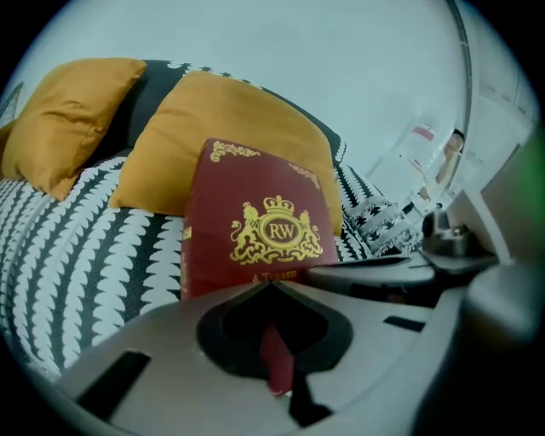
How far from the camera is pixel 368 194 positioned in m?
0.405

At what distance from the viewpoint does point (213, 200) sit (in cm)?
11.3

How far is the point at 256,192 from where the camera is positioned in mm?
134

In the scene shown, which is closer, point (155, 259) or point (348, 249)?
point (155, 259)

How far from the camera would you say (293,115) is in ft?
0.858

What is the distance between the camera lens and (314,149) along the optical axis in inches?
11.21

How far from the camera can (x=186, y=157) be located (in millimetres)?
149

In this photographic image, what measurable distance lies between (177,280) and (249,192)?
0.427ft

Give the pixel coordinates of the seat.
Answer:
(77, 255)

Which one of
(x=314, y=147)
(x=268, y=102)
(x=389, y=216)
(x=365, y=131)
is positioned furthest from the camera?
(x=365, y=131)

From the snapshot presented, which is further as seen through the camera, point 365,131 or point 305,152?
point 365,131

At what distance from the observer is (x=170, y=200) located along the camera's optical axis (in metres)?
0.156

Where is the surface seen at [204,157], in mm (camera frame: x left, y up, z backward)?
(70, 63, -119)

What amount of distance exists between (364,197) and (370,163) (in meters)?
0.494

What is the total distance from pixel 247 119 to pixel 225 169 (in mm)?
149

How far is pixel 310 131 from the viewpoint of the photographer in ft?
0.948

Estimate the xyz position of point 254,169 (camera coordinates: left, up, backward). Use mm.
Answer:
(20, 54, -138)

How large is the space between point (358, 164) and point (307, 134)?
1.973 feet
